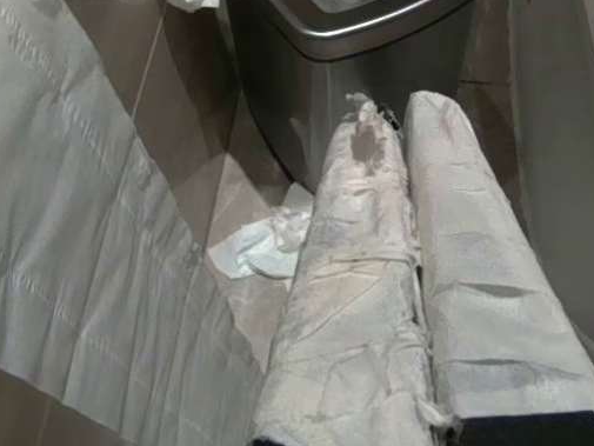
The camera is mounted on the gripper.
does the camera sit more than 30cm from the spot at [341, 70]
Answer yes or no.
yes
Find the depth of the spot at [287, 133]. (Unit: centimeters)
70.7cm from the camera.
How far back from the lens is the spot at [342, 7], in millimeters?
The depth is 591mm.
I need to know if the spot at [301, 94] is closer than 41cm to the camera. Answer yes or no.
no
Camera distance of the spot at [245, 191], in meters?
0.829m.
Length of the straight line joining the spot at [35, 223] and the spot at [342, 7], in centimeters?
Around 42.1cm.
